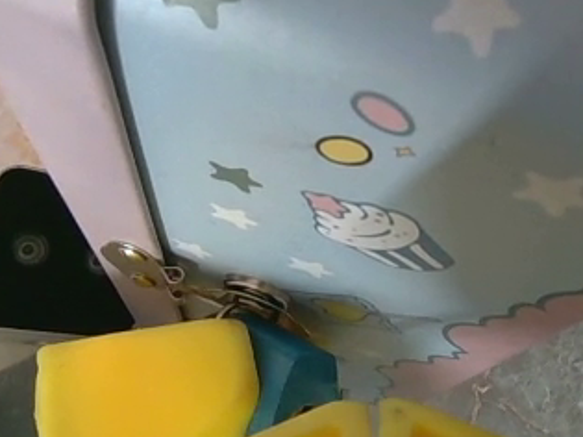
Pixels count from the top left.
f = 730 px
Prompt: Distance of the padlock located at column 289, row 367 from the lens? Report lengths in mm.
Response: 110 mm

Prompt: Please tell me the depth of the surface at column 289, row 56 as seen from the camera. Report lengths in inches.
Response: 2.6 in

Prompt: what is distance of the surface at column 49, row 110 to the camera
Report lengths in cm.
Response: 8.7 cm

